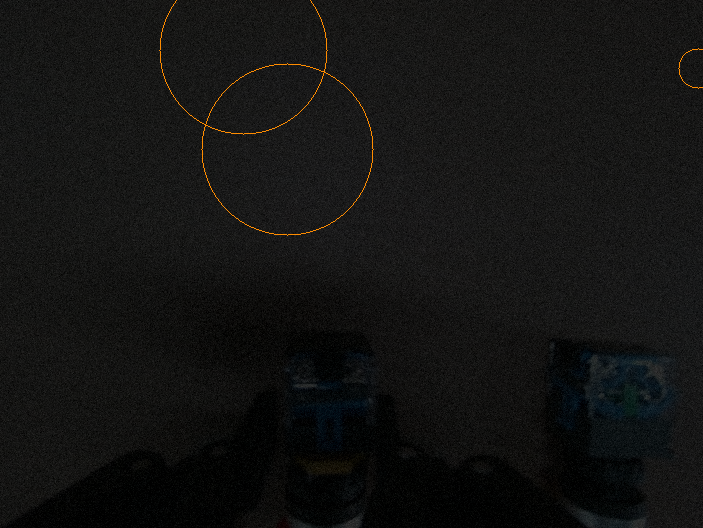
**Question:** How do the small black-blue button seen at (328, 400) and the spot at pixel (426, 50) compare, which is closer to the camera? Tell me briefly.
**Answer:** the small black-blue button seen at (328, 400)

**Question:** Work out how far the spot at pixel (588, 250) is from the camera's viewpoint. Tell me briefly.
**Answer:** 17.8 centimeters or so.

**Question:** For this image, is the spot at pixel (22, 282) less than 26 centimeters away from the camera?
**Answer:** yes

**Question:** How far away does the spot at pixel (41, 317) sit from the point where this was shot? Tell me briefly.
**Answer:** About 15.8 centimeters.

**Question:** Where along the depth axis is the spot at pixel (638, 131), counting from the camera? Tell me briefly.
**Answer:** 17.7 centimeters from the camera.

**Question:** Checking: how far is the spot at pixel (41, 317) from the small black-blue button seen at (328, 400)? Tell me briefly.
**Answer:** 11.5 centimeters

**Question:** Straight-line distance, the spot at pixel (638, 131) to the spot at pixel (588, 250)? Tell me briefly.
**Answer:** Estimated: 5.4 centimeters.

